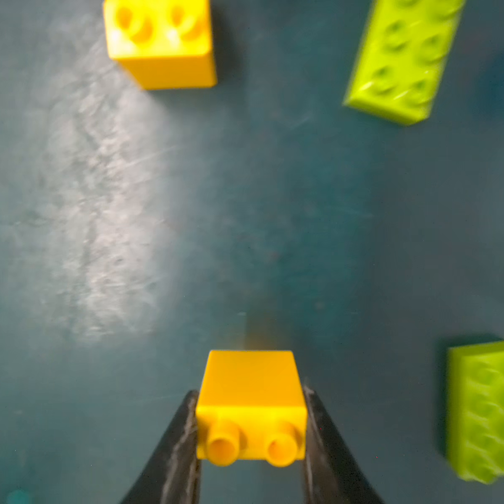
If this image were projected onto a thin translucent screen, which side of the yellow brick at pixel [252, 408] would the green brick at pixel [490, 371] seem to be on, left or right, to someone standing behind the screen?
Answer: left
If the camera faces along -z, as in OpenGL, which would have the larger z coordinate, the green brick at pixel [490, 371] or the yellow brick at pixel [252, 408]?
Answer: the yellow brick
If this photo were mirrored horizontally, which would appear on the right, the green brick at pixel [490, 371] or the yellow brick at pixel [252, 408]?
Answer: the yellow brick
